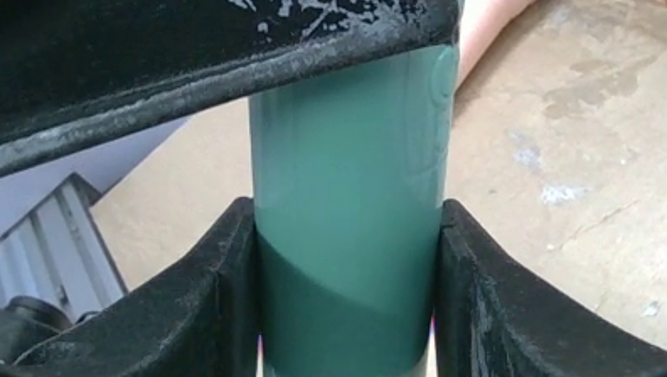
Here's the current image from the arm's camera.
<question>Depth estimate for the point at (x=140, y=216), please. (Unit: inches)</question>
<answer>23.6 in</answer>
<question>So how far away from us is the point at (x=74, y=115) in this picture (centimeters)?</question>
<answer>9.6 cm</answer>
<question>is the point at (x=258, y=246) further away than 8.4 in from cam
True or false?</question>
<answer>false</answer>
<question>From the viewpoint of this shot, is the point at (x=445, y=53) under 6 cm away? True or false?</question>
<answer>false</answer>
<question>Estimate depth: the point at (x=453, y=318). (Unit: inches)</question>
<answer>4.4 in</answer>
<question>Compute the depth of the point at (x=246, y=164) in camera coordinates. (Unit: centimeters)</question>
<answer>57.0 cm</answer>
